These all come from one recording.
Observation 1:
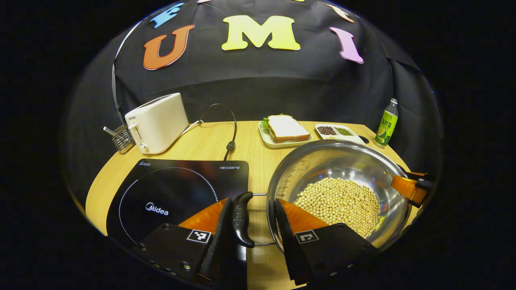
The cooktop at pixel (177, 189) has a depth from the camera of 15.9 centimetres.
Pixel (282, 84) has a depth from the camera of 48.1 centimetres.
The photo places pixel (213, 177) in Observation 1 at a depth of 18.7 centimetres.
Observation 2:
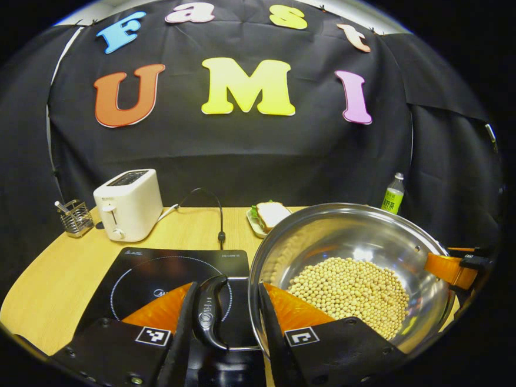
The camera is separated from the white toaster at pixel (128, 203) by 34.9 centimetres.
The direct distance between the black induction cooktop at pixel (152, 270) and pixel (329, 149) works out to 72.5 centimetres.
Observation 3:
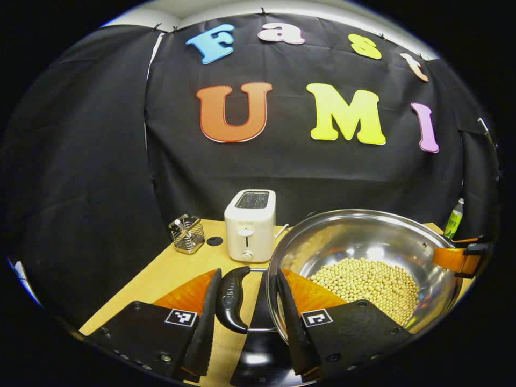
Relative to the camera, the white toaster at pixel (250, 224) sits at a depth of 37.1 centimetres.
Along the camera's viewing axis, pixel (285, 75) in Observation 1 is 45.7 centimetres out.
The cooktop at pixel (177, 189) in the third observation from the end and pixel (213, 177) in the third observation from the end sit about 6.3 centimetres from each other.
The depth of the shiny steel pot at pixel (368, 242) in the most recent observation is 20.8 centimetres.
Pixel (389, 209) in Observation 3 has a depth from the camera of 62.7 centimetres.
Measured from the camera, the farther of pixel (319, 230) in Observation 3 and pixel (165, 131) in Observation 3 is pixel (165, 131) in Observation 3.
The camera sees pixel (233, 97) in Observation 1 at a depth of 50.4 centimetres.
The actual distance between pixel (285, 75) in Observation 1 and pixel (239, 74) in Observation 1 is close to 19.2 centimetres.
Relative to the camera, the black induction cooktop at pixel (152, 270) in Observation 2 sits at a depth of 26.0 centimetres.
